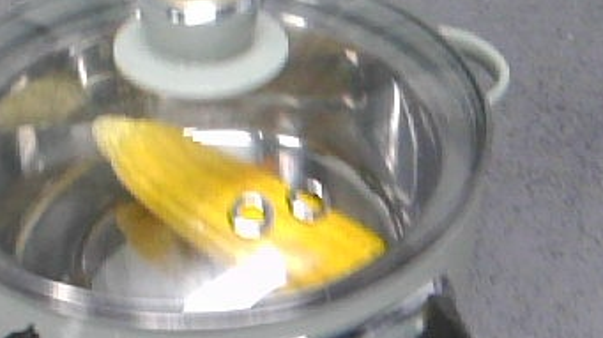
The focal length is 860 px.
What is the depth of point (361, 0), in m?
0.418
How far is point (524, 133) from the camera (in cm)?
56.8
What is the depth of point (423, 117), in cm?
37.4
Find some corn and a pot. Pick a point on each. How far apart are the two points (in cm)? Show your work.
Corn: pixel (228, 206), depth: about 38.5 cm
Pot: pixel (202, 174), depth: about 39.9 cm
Difference in the image plane: about 1.9 cm
Depth difference = 39.9 - 38.5 = 1.4 cm
Straight-line distance = sqrt(difference in the image plane^2 + depth difference^2) = sqrt(1.9^2 + 1.4^2) = 2.4 cm
